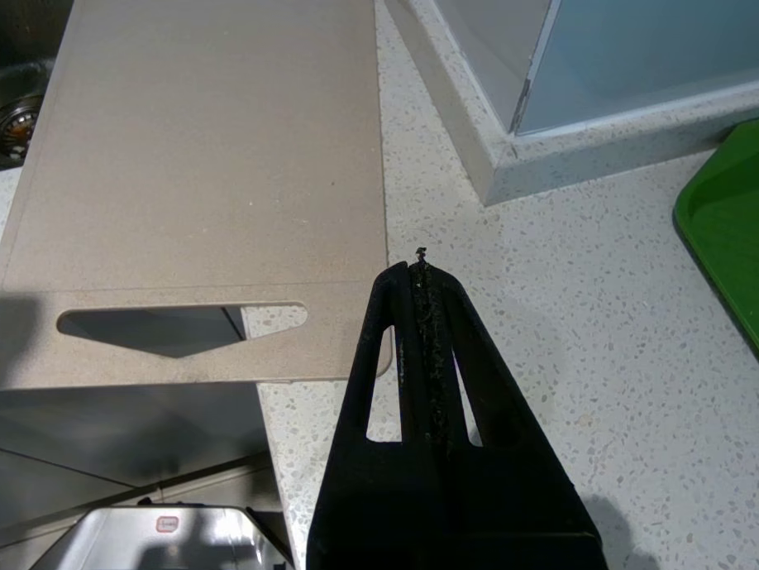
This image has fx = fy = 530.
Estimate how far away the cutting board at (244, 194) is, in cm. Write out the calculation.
Real size ≈ 26.2 cm
Endpoints: (16, 194), (383, 194)
Size in pixels = 383 − 16 = 367 px
Distance = focal length × real size / size in pixels = 530 × 26.2 / 367 = 37.8 cm
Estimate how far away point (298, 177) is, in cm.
38.0
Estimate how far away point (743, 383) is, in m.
0.318
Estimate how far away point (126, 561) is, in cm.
85.0
